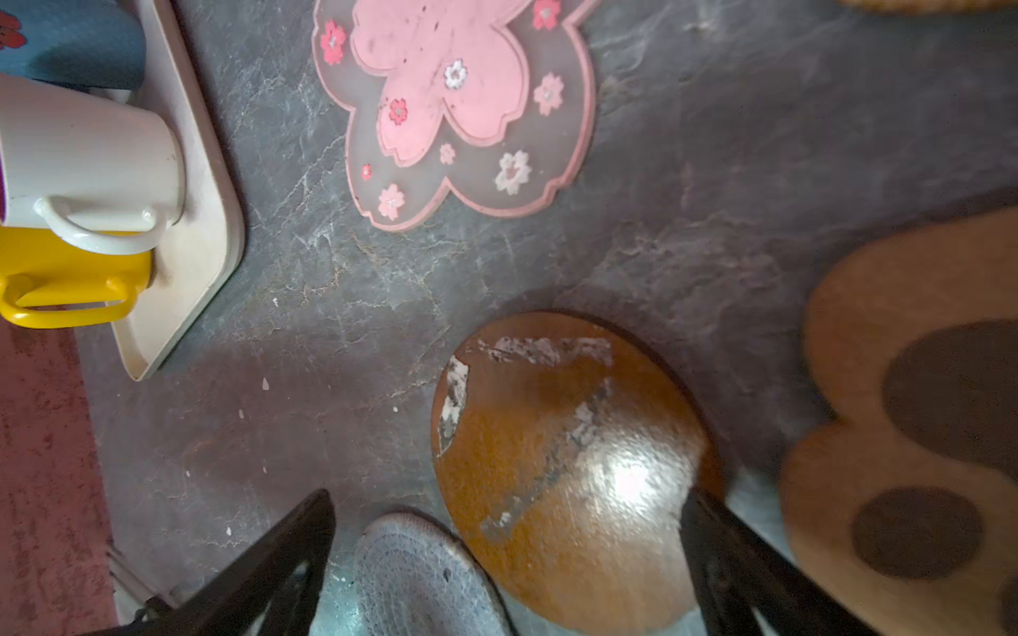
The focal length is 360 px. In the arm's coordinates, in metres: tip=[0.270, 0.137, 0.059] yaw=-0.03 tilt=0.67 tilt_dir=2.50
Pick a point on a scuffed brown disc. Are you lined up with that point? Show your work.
Scuffed brown disc: at (573, 468)
Going straight down, the gripper lands at: (553, 454)
Offset right in the image ≈ 0.007 m
Offset up in the image ≈ -0.003 m
Image right, in the arm's axes = (cos(yaw), sin(yaw)) = (cos(-0.03), sin(-0.03)) = (1.000, -0.030)
Image up, in the arm's axes = (-sin(yaw), cos(yaw)) = (0.030, 1.000)
Move = offset right × image right + offset up × image up = 0.007 × (1.000, -0.030) + (-0.003) × (0.030, 1.000) = (0.007, -0.003) m
Goal = tip + move = (0.270, 0.137) + (0.007, -0.003) = (0.277, 0.134) m
Distance to move = √(0.007² + (-0.003)²) = 0.008 m
Lined up (within 0.02 m)? 0.008 < 0.02, so yes
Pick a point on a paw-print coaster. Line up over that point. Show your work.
Paw-print coaster: at (908, 440)
Going straight down, the gripper lands at: (553, 454)
Offset right in the image ≈ 0.086 m
Offset up in the image ≈ 0.023 m
Image right, in the arm's axes = (cos(yaw), sin(yaw)) = (cos(-0.03), sin(-0.03)) = (1.000, -0.030)
Image up, in the arm's axes = (-sin(yaw), cos(yaw)) = (0.030, 1.000)
Move = offset right × image right + offset up × image up = 0.086 × (1.000, -0.030) + 0.023 × (0.030, 1.000) = (0.087, 0.020) m
Goal = tip + move = (0.270, 0.137) + (0.087, 0.020) = (0.357, 0.157) m
Distance to move = √(0.087² + 0.020²) = 0.089 m
Lined up to begin with (within 0.02 m)? 0.089 ≥ 0.02, so no
